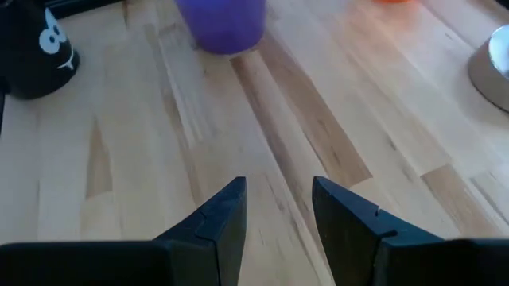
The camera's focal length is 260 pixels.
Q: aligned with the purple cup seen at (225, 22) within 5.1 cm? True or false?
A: False
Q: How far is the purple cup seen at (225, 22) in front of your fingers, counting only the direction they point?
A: 26.2 cm in the pointing direction.
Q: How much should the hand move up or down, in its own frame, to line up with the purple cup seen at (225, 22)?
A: Go 8.4 cm up.
